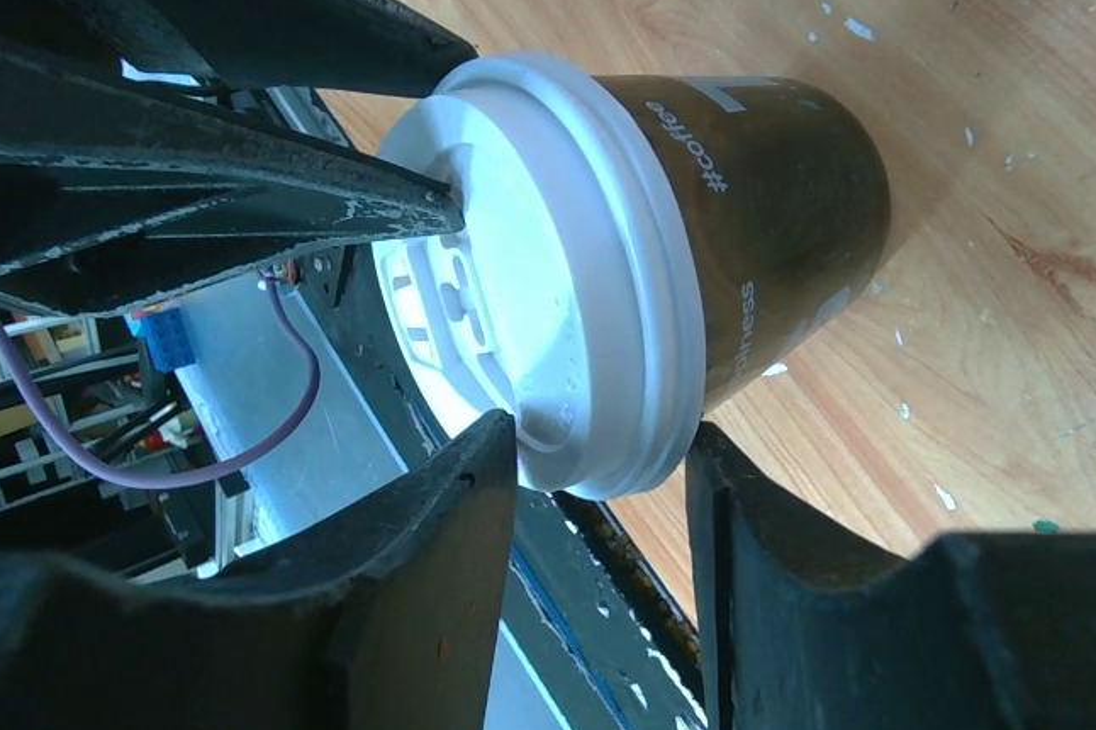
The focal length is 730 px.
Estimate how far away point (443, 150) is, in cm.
13.3
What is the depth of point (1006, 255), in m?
0.170
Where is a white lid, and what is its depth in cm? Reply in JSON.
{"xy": [545, 306], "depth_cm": 12.3}
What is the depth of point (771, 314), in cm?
14.4
